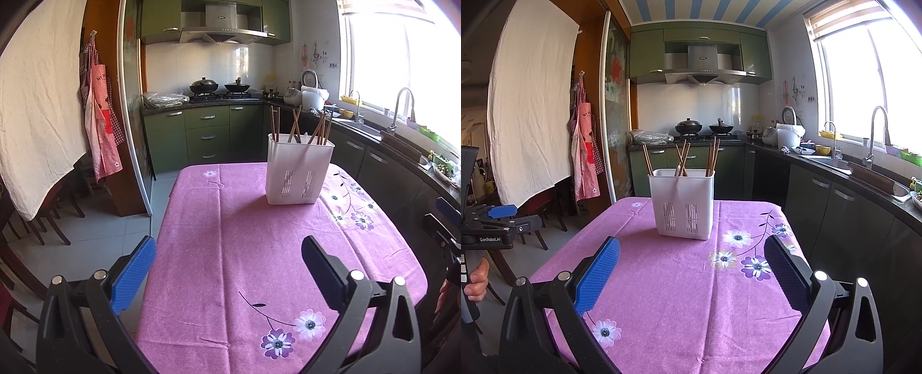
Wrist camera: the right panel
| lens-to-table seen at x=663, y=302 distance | 25.4 centimeters |
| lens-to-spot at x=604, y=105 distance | 115.4 centimeters |
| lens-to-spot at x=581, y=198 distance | 124.5 centimeters |
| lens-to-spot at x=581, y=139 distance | 116.0 centimeters |
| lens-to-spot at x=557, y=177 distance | 103.7 centimeters |
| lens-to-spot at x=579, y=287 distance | 6.1 centimeters |
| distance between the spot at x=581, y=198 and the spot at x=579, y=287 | 144.7 centimeters |
